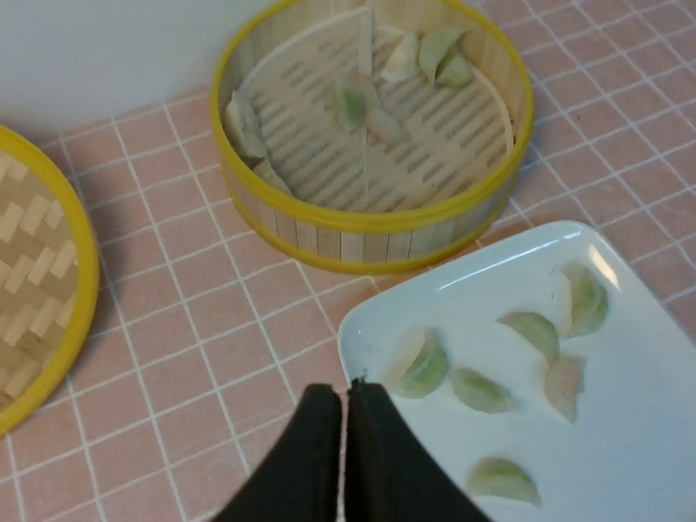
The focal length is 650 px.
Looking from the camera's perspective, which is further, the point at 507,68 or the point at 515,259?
the point at 507,68

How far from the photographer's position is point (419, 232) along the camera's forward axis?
1.589 feet

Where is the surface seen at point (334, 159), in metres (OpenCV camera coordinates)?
(-0.011, -0.085, 0.549)

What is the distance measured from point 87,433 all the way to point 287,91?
1.078 ft

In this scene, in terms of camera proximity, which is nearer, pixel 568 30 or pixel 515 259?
pixel 515 259

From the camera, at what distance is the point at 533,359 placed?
48.2cm

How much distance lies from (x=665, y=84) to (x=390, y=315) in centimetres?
37.2

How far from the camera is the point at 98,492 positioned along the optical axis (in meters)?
0.431

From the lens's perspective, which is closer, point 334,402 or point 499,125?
point 334,402

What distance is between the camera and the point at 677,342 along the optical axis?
1.573ft

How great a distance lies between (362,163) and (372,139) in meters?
0.025

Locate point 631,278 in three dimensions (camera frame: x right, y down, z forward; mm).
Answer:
(213, 14, 502)

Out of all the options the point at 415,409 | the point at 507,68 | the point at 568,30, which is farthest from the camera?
the point at 568,30

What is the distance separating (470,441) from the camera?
448 mm

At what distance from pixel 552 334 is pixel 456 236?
10.2 centimetres

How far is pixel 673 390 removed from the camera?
0.471 m

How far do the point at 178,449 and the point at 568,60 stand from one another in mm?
508

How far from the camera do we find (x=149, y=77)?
591 mm

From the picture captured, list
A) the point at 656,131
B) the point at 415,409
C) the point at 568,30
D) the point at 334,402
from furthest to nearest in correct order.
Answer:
1. the point at 568,30
2. the point at 656,131
3. the point at 415,409
4. the point at 334,402

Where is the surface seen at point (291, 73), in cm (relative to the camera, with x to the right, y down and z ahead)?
(-5.1, -17.0, 59.6)

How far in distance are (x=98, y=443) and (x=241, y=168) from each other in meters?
0.220

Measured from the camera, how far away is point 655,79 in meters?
0.639

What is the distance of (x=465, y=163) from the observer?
21.62 inches
